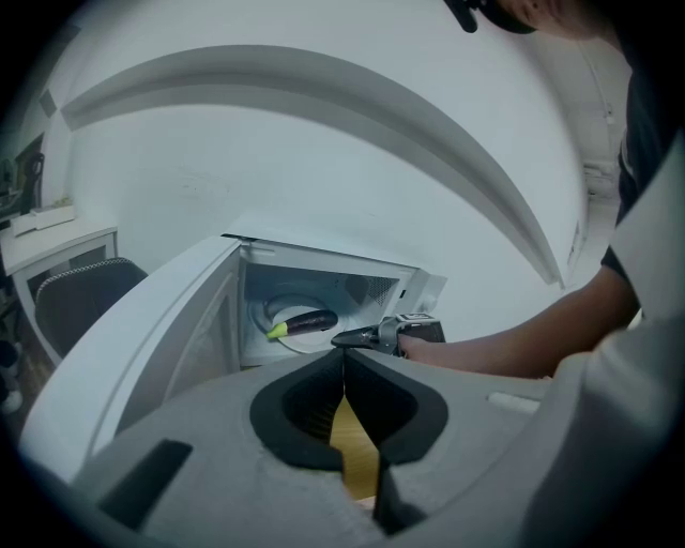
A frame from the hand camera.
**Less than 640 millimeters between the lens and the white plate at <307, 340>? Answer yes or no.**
yes

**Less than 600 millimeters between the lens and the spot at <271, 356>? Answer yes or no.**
yes

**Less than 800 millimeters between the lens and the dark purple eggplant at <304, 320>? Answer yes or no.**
yes

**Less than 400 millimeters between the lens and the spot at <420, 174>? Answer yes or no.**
no

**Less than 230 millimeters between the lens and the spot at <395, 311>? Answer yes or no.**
no

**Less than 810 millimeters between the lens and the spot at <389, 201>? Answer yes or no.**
yes

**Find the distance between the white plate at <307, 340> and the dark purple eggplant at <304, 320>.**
45 millimeters

